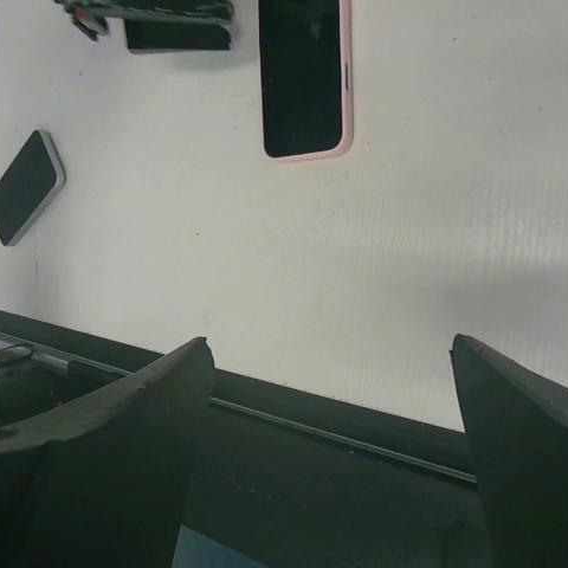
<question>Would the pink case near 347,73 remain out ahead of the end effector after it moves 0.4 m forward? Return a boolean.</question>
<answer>False</answer>
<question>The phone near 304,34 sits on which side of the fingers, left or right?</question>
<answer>Left.</answer>
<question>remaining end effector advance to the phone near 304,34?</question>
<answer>0.276 m.</answer>
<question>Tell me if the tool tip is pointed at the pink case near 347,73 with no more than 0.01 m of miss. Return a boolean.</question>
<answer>False</answer>
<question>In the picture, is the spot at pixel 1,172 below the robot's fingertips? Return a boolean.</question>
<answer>False.</answer>
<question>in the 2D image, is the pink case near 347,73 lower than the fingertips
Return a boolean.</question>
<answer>False.</answer>
